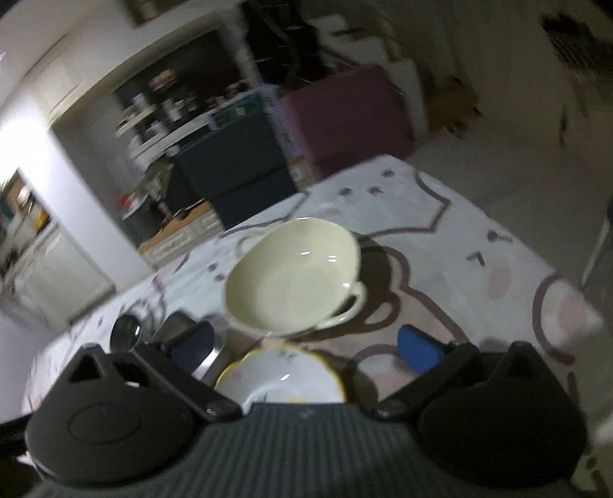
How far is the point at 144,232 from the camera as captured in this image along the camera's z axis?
1.990 m

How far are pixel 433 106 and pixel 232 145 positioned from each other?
2.004 meters

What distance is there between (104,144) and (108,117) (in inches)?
9.60

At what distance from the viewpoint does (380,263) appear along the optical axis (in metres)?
0.361

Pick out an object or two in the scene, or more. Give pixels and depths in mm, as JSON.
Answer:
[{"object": "cream bowl", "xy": [295, 276], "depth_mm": 398}, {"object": "floral bowl", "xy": [284, 379], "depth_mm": 288}]

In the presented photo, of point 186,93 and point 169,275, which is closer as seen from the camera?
point 169,275

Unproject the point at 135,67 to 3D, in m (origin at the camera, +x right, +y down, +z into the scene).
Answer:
(-1.265, -1.420, 1.448)

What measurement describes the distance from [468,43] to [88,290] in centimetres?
415.4

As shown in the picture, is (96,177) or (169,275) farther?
(96,177)

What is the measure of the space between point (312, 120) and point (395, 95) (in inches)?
31.96

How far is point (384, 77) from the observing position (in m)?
1.683

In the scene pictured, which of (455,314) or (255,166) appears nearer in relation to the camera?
(455,314)

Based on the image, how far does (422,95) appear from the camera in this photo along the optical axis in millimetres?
2205

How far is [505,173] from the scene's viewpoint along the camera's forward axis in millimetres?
1489

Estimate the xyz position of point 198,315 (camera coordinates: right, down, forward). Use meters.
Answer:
(-0.172, 0.088, 0.422)

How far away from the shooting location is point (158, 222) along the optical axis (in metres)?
2.028

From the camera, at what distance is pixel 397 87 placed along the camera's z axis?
190.0 cm

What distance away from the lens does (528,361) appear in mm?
65
